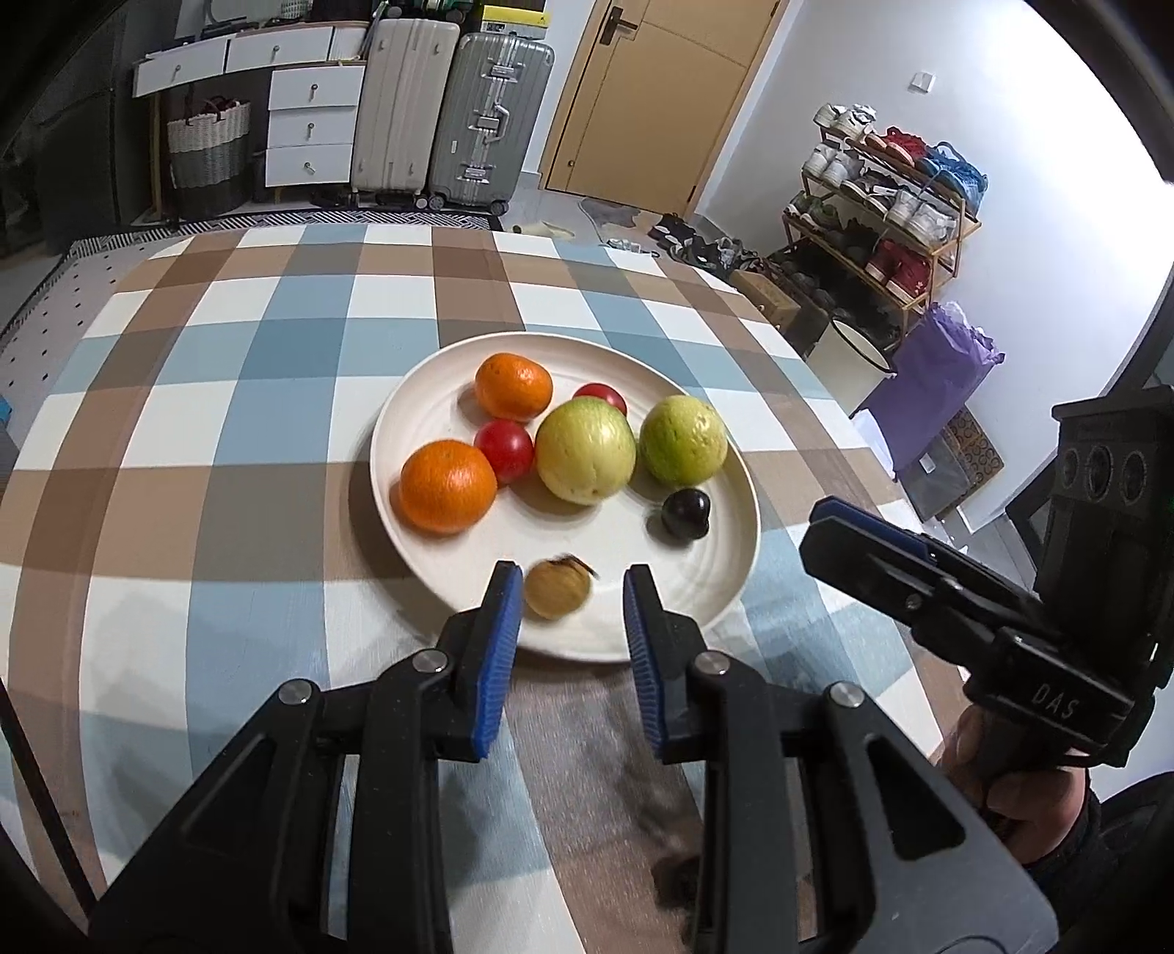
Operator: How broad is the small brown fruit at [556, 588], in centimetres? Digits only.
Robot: 2.8
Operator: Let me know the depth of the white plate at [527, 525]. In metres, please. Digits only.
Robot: 0.210
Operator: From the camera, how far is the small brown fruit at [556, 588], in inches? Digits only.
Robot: 6.7
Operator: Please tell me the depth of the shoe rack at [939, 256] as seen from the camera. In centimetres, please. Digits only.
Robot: 95.2
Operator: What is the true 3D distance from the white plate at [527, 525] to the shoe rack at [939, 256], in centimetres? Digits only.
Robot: 152.6
